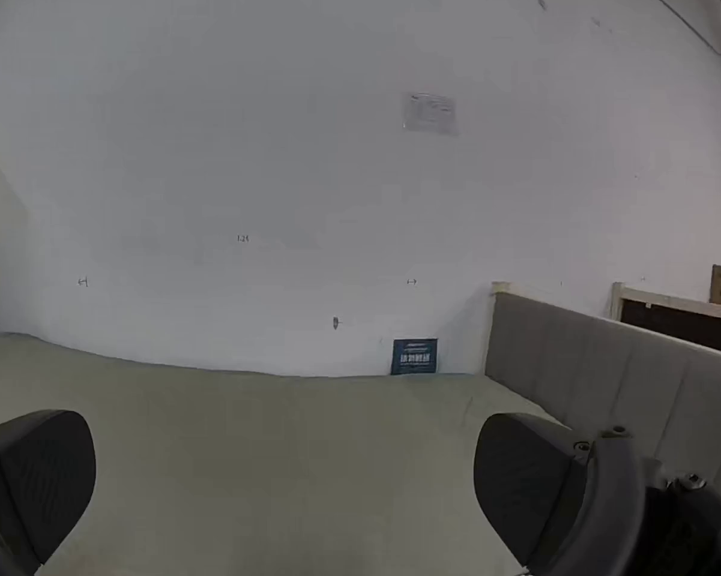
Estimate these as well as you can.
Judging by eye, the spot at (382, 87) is 1127 mm from the camera.
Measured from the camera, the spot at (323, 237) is 1157 mm away.
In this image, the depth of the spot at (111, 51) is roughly 861 mm.
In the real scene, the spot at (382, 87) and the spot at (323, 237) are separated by 610 mm, point to point.
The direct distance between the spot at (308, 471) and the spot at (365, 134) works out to 1056 mm.
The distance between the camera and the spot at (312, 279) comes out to 1169 mm.
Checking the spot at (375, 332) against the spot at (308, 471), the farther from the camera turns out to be the spot at (375, 332).
